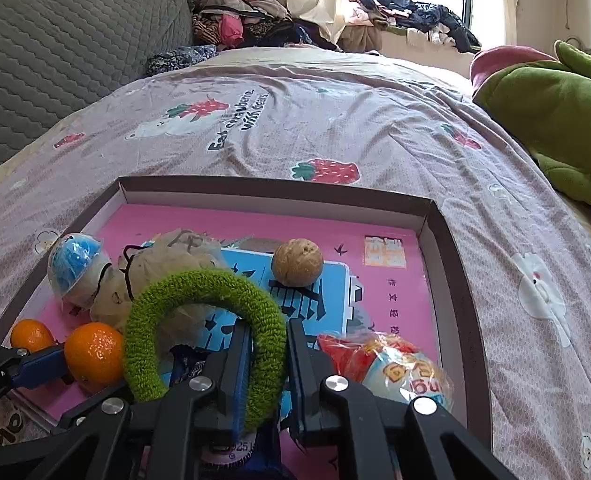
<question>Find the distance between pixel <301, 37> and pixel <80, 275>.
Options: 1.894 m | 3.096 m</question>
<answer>1.894 m</answer>
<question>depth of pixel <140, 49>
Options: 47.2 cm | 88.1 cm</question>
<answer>88.1 cm</answer>
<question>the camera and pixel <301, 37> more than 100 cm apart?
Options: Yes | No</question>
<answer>Yes</answer>
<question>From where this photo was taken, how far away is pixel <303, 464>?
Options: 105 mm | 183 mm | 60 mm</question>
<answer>105 mm</answer>
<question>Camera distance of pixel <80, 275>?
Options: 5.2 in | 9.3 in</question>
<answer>5.2 in</answer>
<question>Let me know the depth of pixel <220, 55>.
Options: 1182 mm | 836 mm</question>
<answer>1182 mm</answer>
